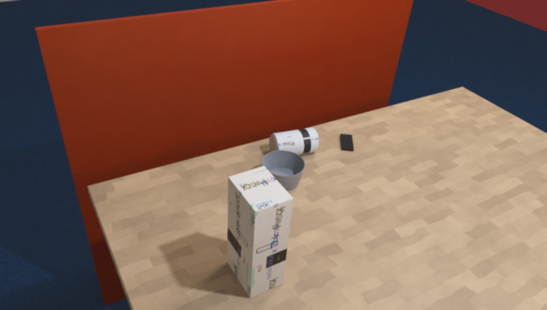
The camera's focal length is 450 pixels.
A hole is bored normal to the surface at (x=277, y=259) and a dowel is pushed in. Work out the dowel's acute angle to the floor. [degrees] 0 degrees
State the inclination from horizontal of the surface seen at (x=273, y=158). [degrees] 81 degrees
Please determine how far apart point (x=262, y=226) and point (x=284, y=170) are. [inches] 16.4 inches
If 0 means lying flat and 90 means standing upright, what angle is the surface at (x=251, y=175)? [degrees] 0 degrees
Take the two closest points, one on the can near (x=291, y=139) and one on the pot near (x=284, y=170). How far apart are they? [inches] 0.7 inches
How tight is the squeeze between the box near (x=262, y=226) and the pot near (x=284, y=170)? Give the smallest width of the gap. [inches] 7.3 inches
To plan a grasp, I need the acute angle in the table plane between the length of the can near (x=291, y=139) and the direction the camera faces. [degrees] 66 degrees
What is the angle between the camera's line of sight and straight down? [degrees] 54 degrees
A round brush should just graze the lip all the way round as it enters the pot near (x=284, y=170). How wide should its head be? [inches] 4.0 inches
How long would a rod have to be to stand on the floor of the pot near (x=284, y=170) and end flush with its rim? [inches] 1.9 inches
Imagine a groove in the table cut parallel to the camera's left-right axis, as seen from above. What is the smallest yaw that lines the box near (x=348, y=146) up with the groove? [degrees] 86 degrees
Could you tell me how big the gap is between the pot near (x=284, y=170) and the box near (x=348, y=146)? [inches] 6.7 inches
